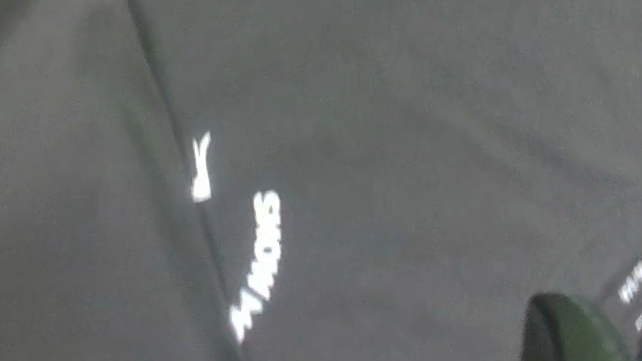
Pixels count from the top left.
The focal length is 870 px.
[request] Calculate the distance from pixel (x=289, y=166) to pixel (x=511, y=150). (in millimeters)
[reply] The distance is about 91 mm.
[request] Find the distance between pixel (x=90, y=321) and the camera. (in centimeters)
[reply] 28.0 cm, roughly.
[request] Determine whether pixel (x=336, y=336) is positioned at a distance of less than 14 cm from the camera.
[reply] No.
